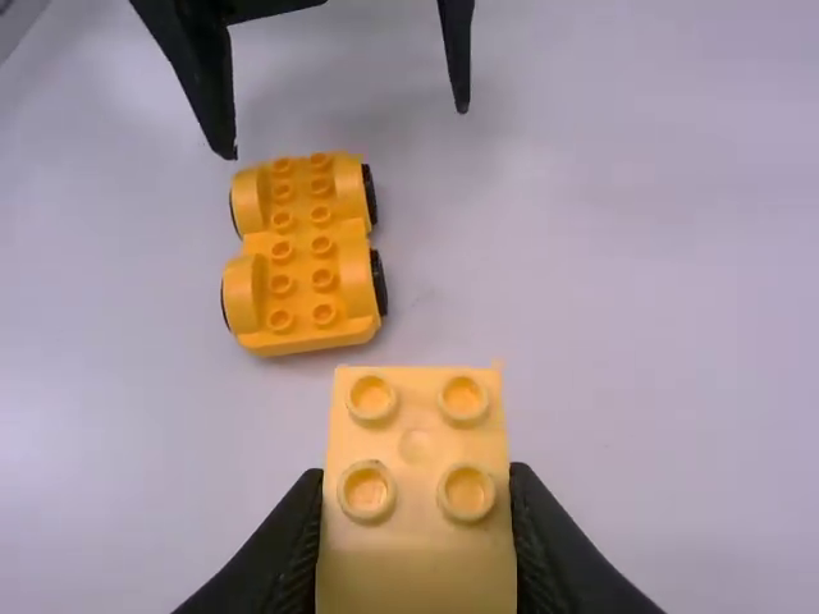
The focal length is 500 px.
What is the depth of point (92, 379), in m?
0.203
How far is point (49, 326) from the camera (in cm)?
21.8
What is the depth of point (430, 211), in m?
0.234
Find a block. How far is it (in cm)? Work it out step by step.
Location: (416, 514)
Edges: (323, 490), (508, 490)
Apparent size = 508 - 323 = 185 px
True size ≈ 3.1 cm
Depth = focal length × true size / apparent size = 500 × 3.1 / 185 = 8.4 cm
